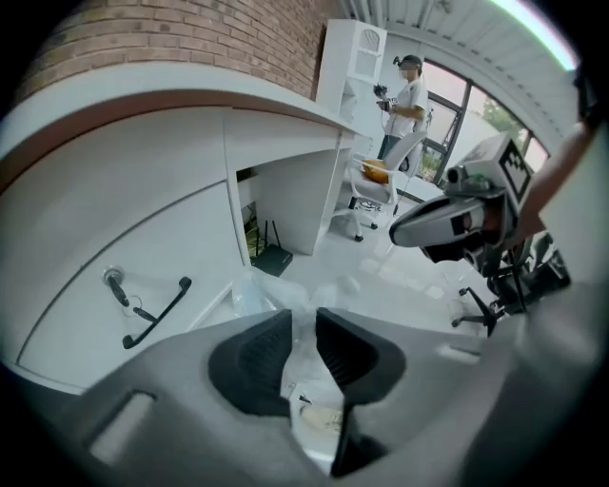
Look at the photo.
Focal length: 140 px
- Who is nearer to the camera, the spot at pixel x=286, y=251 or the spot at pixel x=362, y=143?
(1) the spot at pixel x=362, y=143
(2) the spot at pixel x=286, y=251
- 2
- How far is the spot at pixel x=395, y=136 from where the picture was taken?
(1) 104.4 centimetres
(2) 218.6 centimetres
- 1
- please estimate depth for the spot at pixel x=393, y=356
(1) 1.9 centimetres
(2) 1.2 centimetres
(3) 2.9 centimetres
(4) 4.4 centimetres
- 4
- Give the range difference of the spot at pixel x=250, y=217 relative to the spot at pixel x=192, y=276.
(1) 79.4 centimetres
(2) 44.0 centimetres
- 1
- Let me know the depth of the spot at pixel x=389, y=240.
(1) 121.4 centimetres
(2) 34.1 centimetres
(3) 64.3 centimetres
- 1
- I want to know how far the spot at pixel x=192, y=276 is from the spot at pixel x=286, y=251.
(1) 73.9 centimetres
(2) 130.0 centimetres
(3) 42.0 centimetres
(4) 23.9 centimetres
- 1
